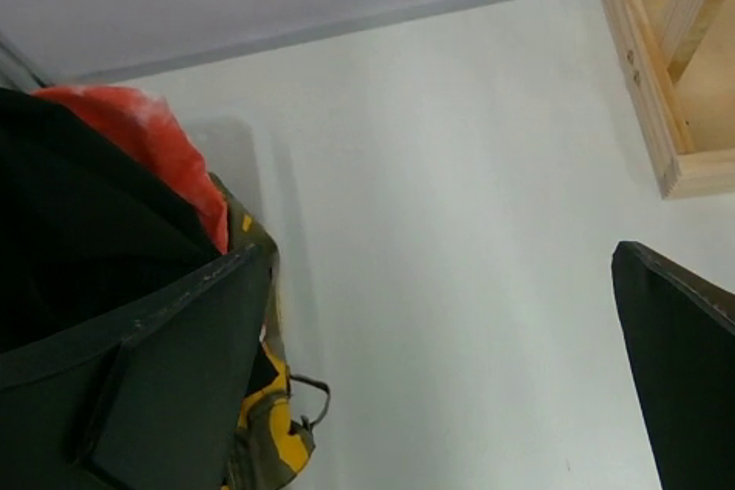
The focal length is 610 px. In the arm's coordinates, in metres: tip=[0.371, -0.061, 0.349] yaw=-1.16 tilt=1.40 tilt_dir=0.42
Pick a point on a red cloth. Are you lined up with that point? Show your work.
Red cloth: pixel (136, 119)
Where the gripper would land, going straight down: (469, 440)
Offset right in the picture: about -0.168 m
Offset up in the picture: about 0.129 m
Picture right, in the arm's axes = (cos(yaw), sin(yaw)) = (cos(-1.16), sin(-1.16)) = (0.399, -0.917)
Picture up, in the arm's axes = (-sin(yaw), cos(yaw)) = (0.917, 0.399)
Move = offset right * picture right + offset up * picture up = -0.168 * (0.399, -0.917) + 0.129 * (0.917, 0.399) = (0.051, 0.206) m
Goal = tip + move = (0.371, -0.061) + (0.051, 0.206) = (0.422, 0.145) m
Distance to move = sqrt(0.051^2 + 0.206^2) = 0.212 m
Lined up (within 0.02 m)? 0.212 >= 0.02, so no
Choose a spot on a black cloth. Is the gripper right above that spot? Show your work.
Black cloth: pixel (53, 231)
Where the gripper would land, going straight down: (469, 440)
Offset right in the picture: about -0.174 m
Offset up in the picture: about 0.052 m
Picture right, in the arm's axes = (cos(yaw), sin(yaw)) = (cos(-1.16), sin(-1.16)) = (0.399, -0.917)
Picture up, in the arm's axes = (-sin(yaw), cos(yaw)) = (0.917, 0.399)
Move = offset right * picture right + offset up * picture up = -0.174 * (0.399, -0.917) + 0.052 * (0.917, 0.399) = (-0.022, 0.180) m
Goal = tip + move = (0.371, -0.061) + (-0.022, 0.180) = (0.349, 0.119) m
Distance to move = sqrt((-0.022)^2 + 0.180^2) = 0.181 m
Lined up (within 0.02 m)? 0.181 >= 0.02, so no
